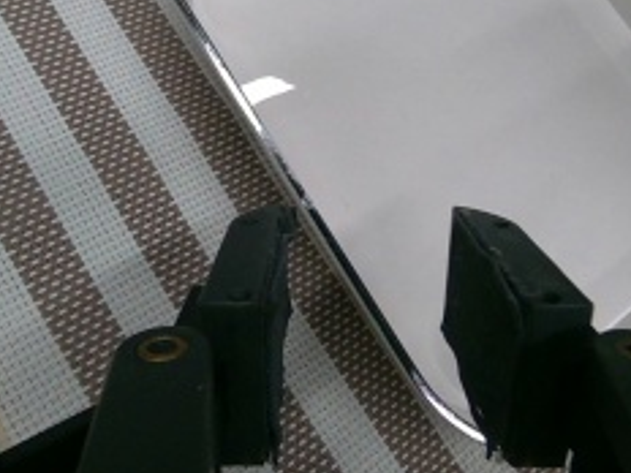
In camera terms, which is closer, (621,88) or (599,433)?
(599,433)

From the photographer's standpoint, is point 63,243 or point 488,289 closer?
point 488,289

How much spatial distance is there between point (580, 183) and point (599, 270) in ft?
0.09

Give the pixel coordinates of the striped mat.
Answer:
(14, 134)

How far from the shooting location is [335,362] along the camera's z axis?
12.9cm

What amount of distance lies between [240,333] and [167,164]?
69mm

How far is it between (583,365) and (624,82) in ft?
0.49

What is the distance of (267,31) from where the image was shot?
0.15 metres

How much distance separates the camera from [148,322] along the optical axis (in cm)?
12.0

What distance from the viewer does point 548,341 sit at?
7.3 cm

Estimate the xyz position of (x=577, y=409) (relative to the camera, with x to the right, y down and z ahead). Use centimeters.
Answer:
(3.3, 2.2, 7.3)

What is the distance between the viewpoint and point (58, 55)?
0.13 meters

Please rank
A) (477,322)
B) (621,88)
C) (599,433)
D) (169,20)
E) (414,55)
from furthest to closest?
1. (621,88)
2. (414,55)
3. (169,20)
4. (477,322)
5. (599,433)

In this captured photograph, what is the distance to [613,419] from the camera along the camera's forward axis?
6.2cm

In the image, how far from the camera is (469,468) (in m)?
0.13

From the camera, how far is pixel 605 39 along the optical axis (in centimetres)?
19.1

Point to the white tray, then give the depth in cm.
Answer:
(466, 93), 16.7 cm

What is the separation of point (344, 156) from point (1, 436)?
0.309ft

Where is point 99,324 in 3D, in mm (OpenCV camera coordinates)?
(-43, 18, 117)
